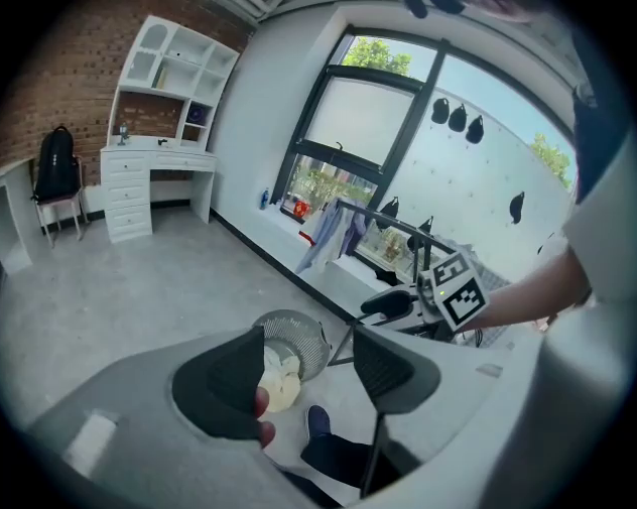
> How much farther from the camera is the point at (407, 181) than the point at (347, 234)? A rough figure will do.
6 inches
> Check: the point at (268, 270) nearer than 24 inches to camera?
no
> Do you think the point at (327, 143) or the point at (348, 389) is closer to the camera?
the point at (348, 389)
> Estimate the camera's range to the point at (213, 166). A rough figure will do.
45 inches
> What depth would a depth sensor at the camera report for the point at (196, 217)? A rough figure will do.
58 inches
